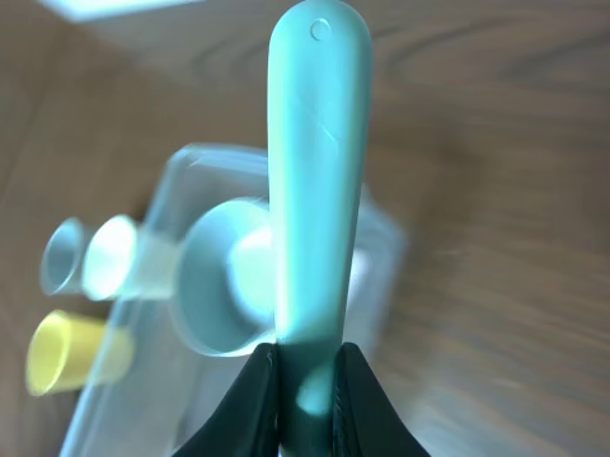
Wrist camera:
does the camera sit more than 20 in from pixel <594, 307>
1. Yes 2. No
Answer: 2
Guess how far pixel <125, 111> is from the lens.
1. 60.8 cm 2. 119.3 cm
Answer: 1
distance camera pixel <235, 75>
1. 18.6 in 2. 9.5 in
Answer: 1
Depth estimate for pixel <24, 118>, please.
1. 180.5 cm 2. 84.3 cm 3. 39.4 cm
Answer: 2
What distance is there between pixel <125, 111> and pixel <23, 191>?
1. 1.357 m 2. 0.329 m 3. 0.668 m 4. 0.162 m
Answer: 2
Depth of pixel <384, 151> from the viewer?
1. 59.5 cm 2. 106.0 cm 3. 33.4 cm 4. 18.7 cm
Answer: 3
